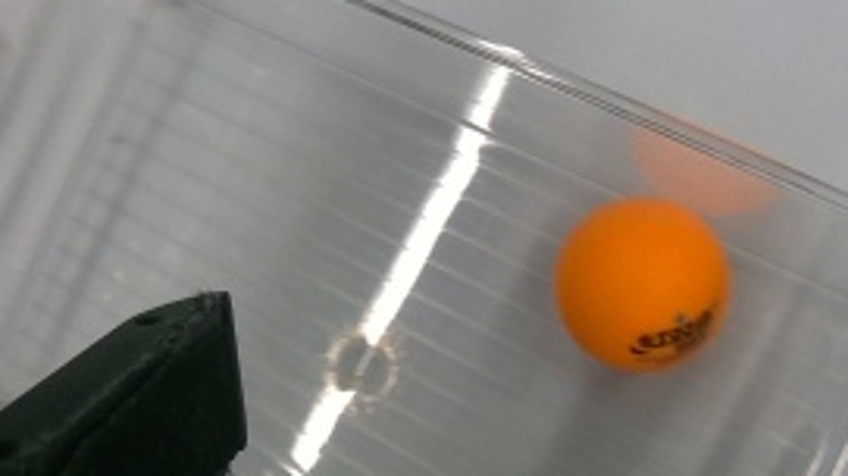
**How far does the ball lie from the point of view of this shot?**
around 14.4 centimetres

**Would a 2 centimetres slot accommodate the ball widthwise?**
no

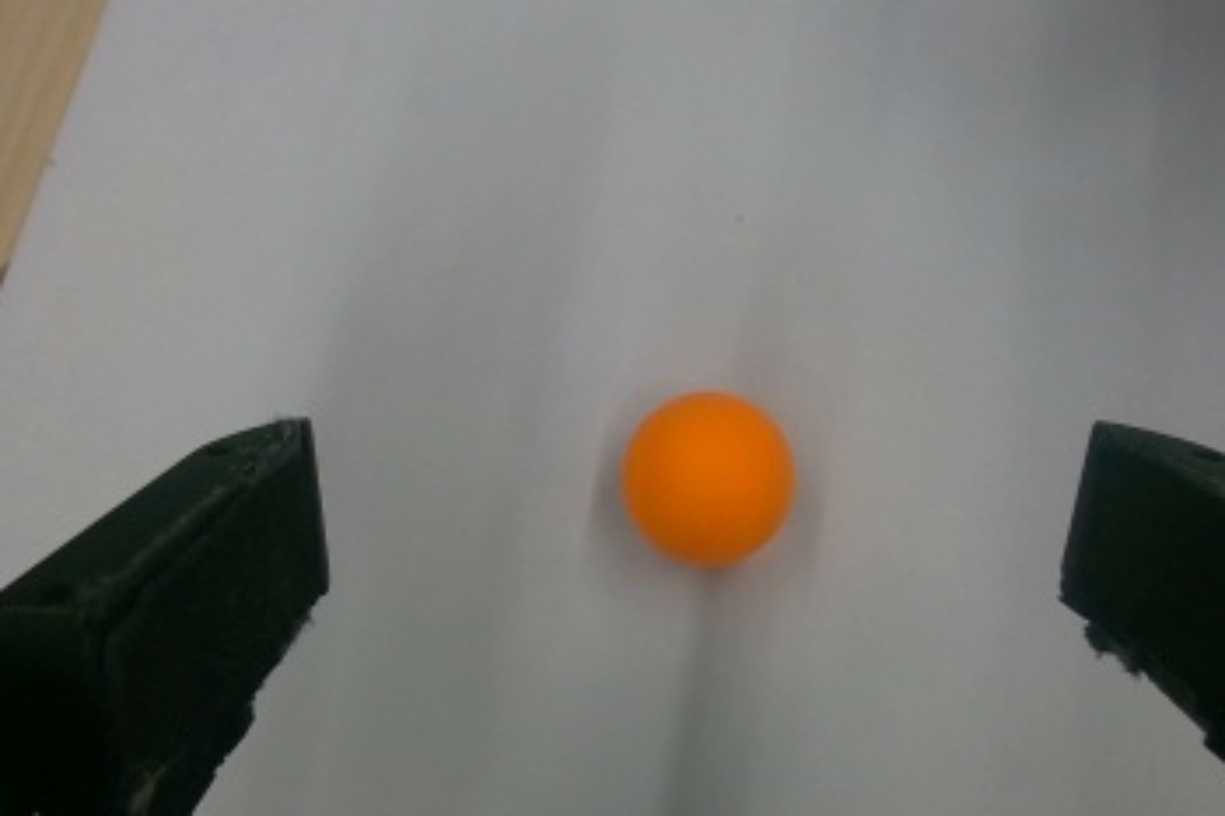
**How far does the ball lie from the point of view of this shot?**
around 16.3 centimetres

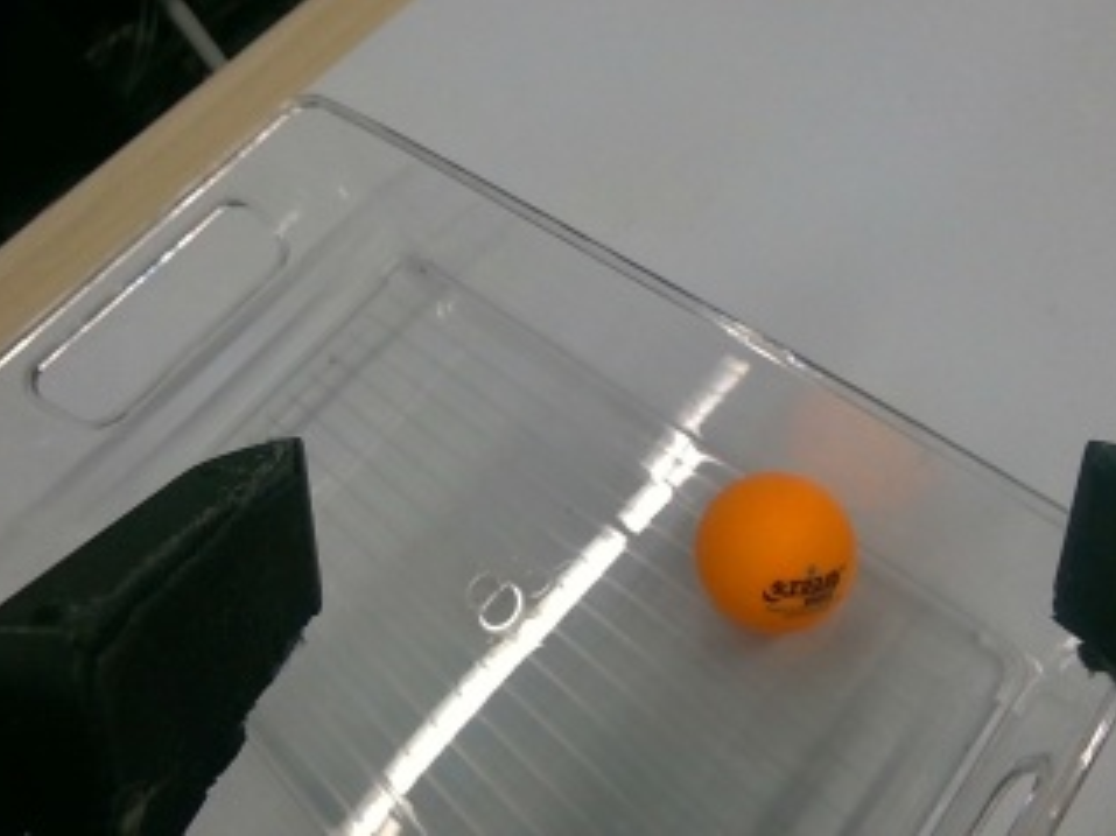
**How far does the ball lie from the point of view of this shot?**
around 17.7 centimetres

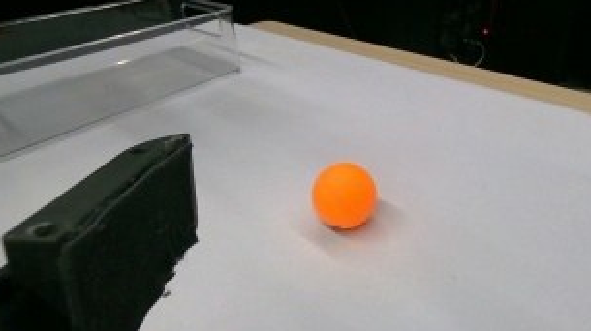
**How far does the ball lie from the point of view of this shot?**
around 24.4 centimetres

